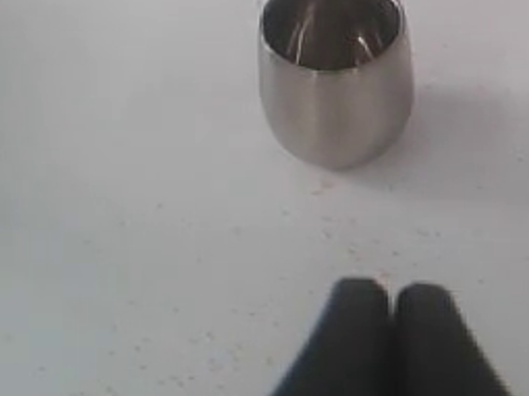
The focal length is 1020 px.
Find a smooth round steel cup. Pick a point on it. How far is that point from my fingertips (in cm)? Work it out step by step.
Where the fingertips would meet: pixel (387, 360), depth ≈ 12.0 cm
Smooth round steel cup: pixel (318, 77), depth ≈ 44.6 cm
Forward = object depth - fingertip depth = 44.6 - 12.0 = 32.6 cm
Right of the fingertips ≈ -3.2 cm
Down from the fingertips ≈ -3.7 cm
Total distance = √(forward² + right² + down²) = √(32.6² + (-3.2)² + (-3.7)²) = 33.0 cm
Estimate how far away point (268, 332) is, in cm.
44.1
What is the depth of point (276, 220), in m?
0.481
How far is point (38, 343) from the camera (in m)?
0.439
